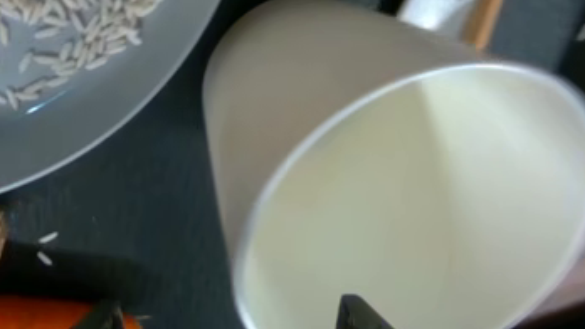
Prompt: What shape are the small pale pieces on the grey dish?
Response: Small, elongated grains

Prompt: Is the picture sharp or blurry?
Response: The picture is rather blurry, with soft edges and little fine detail.

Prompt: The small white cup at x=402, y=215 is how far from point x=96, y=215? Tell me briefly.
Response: About 4 inches, straight-line.

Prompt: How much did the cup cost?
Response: The photo doesn't show what the cup cost, so I can't tell.

